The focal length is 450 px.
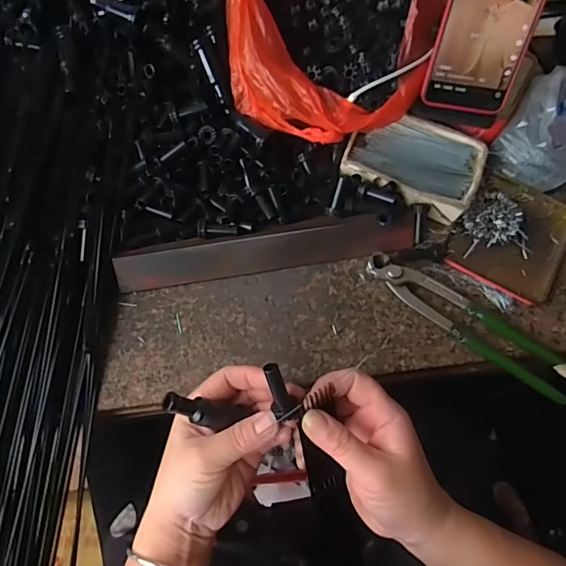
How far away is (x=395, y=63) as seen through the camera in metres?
0.44

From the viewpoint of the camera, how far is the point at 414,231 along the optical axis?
17.85 inches

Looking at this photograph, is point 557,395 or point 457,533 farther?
point 557,395

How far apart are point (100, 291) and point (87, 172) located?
11.9 centimetres

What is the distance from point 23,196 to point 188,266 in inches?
6.48

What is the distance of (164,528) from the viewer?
300 mm

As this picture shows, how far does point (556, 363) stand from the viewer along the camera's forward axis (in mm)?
418

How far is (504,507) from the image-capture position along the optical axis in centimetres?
52.2

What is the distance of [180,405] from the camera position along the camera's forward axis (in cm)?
29.1

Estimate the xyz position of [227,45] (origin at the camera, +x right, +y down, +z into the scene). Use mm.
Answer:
(-60, -246, 461)

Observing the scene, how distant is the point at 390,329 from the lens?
428mm

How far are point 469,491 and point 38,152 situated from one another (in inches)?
23.53

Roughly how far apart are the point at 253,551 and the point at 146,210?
36.4 cm

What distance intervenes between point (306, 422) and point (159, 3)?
431 millimetres

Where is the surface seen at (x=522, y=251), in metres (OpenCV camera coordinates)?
(0.230, -0.032, 0.464)

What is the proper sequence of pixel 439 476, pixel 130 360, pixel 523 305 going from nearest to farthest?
1. pixel 130 360
2. pixel 523 305
3. pixel 439 476

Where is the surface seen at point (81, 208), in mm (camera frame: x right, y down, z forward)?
(-192, -70, 411)

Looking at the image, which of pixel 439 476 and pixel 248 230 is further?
pixel 439 476

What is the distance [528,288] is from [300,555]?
0.34 m

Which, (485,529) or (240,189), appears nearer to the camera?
(485,529)

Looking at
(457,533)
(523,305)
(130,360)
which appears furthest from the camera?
(523,305)

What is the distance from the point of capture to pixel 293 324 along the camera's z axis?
424 mm

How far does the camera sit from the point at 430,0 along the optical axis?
428mm
